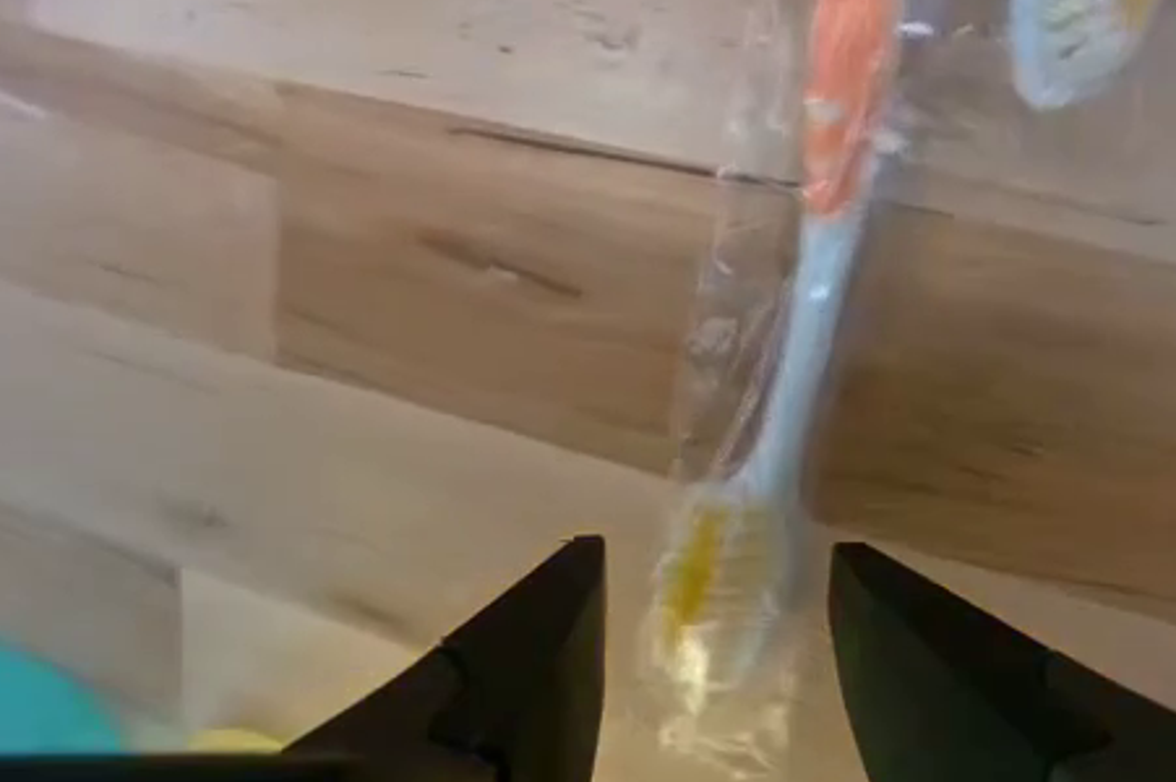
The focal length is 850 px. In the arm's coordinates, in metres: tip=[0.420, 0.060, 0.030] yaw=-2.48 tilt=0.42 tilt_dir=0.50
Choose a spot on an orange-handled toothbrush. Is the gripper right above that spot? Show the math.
Orange-handled toothbrush: pixel (788, 376)
Spot straight below the gripper: (766, 552)
Offset right in the picture ≈ 0.002 m
Offset up in the picture ≈ 0.025 m
Picture right, in the arm's axes = (cos(yaw), sin(yaw)) = (cos(-2.48), sin(-2.48)) = (-0.789, -0.614)
Picture up, in the arm's axes = (-sin(yaw), cos(yaw)) = (0.614, -0.789)
Move = offset right × picture right + offset up × picture up = 0.002 × (-0.789, -0.614) + 0.025 × (0.614, -0.789) = (0.014, -0.021) m
Target = tip + move = (0.420, 0.060) + (0.014, -0.021) = (0.434, 0.039) m
Length of the move = √(0.014² + (-0.021)²) = 0.025 m
Lined up (within 0.02 m)? 0.025 ≥ 0.02, so no
